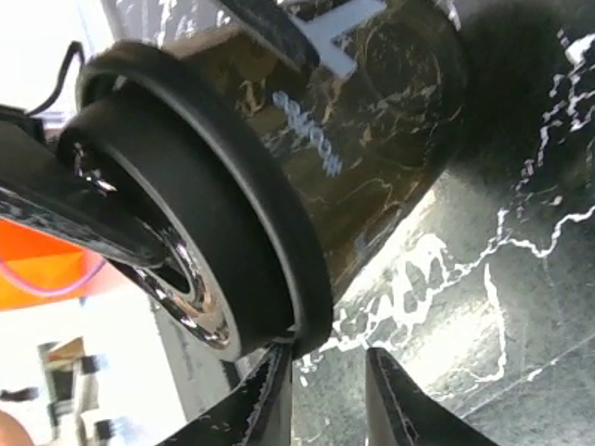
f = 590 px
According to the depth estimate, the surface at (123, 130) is 4.9 inches from the camera.
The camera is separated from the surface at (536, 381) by 6.8 inches.
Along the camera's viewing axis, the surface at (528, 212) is 6.8 inches out.
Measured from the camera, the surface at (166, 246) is 5.5 inches away.
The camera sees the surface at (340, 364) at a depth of 10.8 inches.
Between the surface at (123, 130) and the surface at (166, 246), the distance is 1.1 inches.
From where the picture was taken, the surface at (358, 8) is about 6.1 inches away.
